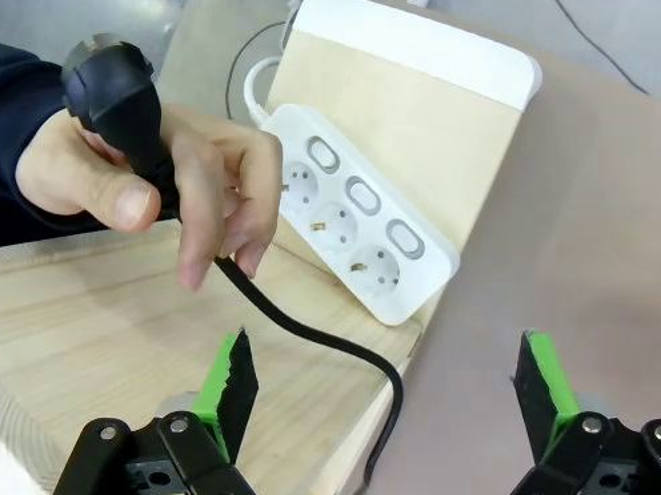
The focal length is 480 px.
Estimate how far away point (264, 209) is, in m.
0.23
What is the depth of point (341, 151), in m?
0.34
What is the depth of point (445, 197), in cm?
35.5
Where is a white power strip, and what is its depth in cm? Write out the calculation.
Location: (392, 258)
Edges: (310, 245), (381, 175)
Apparent size = √((381 − 310)² + (245 − 175)²) = 100 px
Actual size ≈ 7.6 cm
Distance = focal length × actual size ÷ apparent size = 480 × 7.6 ÷ 100 = 36.5 cm
